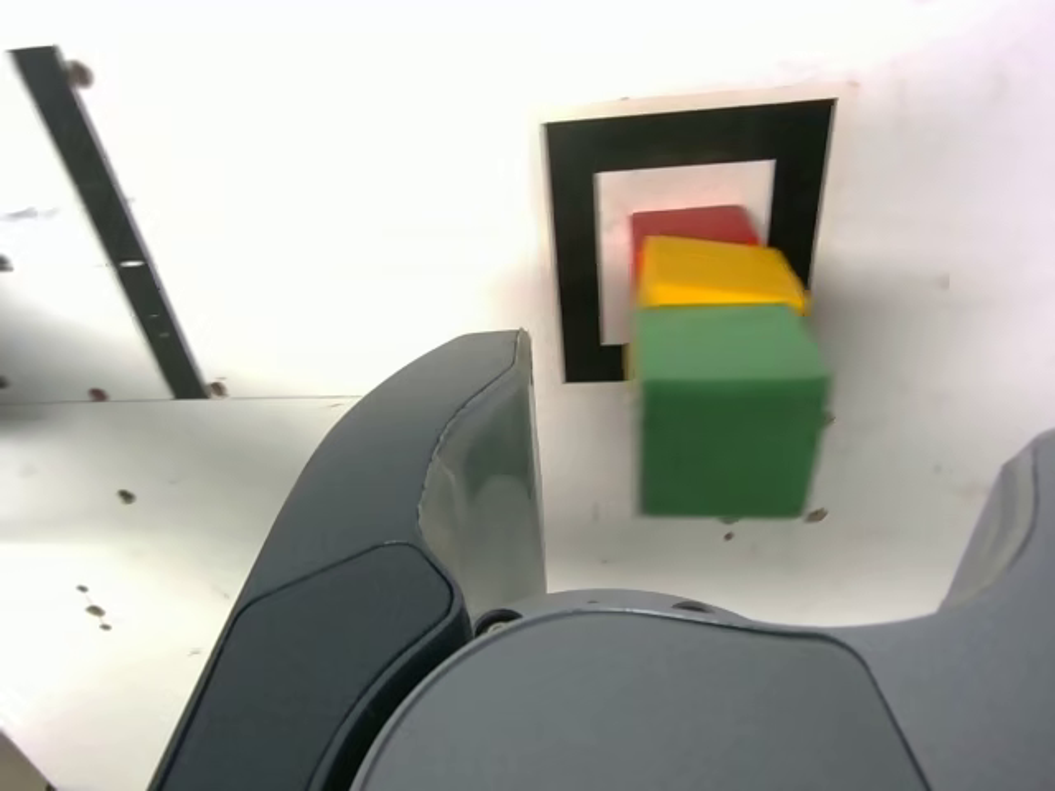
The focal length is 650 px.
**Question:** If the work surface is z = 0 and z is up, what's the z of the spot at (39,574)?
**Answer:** 0.0 inches

